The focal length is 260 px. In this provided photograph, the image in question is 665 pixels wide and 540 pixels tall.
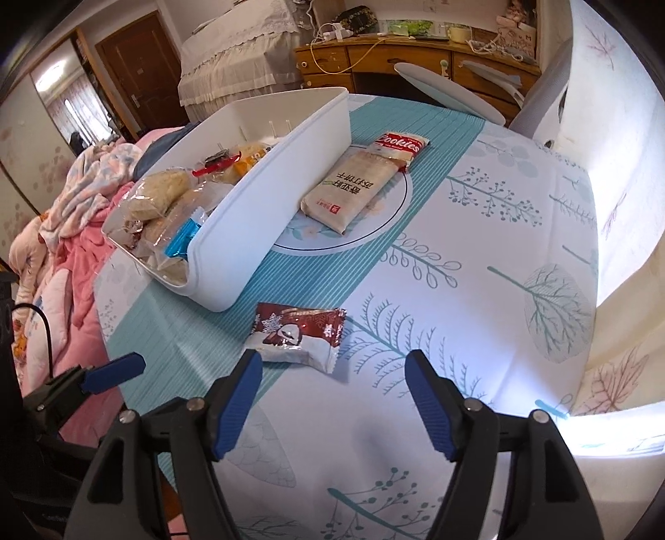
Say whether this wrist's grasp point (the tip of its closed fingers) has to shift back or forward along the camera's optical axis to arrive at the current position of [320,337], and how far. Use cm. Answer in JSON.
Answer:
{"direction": "forward", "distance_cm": 5.7}

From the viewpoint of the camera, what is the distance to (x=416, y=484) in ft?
0.436

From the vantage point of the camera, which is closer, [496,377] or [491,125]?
[496,377]

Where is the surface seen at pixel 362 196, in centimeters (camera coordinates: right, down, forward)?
(3.0, -9.4, 25.3)

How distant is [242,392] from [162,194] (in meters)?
0.233

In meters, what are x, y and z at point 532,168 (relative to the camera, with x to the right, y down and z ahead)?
(0.285, -0.170, 0.252)

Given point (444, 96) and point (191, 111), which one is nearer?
point (444, 96)

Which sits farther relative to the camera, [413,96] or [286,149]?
[413,96]

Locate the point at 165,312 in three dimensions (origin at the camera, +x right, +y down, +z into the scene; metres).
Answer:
(-0.198, 0.031, 0.250)

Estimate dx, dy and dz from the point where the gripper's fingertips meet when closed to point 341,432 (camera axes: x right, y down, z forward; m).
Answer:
(0.005, 0.070, 0.034)

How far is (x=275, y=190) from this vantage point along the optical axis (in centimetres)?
22.3

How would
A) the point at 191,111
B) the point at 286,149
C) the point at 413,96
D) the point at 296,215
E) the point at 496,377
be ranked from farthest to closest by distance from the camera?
the point at 191,111
the point at 413,96
the point at 296,215
the point at 286,149
the point at 496,377

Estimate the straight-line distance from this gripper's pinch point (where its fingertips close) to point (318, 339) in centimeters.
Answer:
5.8

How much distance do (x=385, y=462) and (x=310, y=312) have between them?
129mm

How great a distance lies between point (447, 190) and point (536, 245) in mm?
119

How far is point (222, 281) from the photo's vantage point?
7.90 inches

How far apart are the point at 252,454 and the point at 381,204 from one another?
270mm

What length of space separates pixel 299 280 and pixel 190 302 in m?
0.129

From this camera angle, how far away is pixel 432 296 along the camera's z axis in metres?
0.200

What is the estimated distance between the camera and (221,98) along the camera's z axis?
135.6 cm

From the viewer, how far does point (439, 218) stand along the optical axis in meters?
0.238

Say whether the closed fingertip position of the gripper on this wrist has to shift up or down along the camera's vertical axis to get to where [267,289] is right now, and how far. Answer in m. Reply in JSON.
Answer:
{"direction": "up", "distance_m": 0.033}

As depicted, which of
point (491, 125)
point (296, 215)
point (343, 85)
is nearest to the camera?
point (296, 215)

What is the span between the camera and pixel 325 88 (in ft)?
0.897

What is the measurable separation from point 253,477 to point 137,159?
4.644 feet

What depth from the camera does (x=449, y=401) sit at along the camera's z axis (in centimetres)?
7.6

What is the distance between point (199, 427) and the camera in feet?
0.213
